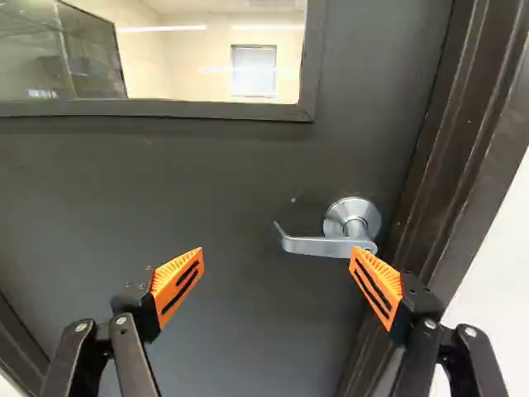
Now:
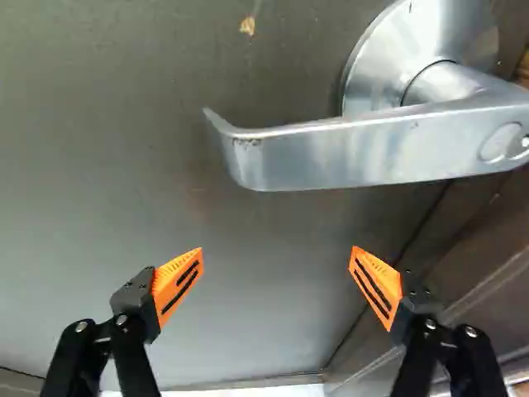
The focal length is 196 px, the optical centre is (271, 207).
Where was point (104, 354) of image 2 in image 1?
on the gripper
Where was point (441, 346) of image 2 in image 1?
on the gripper
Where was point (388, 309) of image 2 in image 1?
on the gripper
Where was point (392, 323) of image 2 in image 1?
on the gripper
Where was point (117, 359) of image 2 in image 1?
on the gripper
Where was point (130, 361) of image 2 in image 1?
on the gripper
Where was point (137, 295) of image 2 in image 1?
on the gripper
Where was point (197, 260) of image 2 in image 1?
on the gripper
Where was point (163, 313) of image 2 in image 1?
on the gripper
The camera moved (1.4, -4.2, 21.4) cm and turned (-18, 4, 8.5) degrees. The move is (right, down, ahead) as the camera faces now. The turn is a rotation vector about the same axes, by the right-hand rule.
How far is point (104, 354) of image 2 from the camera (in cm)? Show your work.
Match in image 1: it moves with the camera, so can't triangulate
Depth by eye ≈ 10.1 cm
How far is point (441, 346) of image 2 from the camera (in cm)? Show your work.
Match in image 1: it moves with the camera, so can't triangulate
Depth by eye ≈ 9.8 cm
